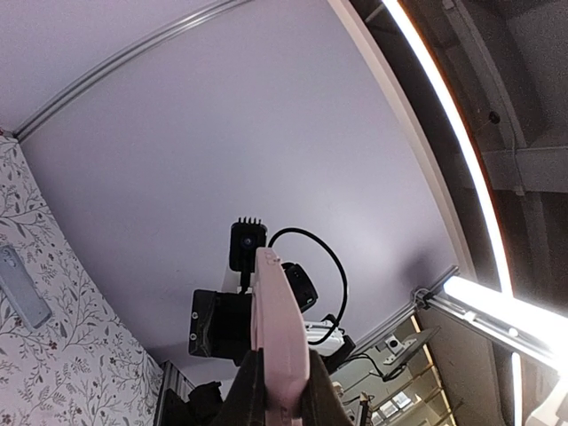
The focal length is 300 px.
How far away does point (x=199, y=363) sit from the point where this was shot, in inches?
about 29.6in
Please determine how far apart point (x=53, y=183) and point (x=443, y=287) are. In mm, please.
about 1116mm
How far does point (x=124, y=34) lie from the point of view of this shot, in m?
about 0.599m
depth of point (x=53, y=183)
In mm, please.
about 613mm
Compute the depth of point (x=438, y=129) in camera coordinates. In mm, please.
about 2418mm
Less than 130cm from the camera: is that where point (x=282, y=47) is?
yes
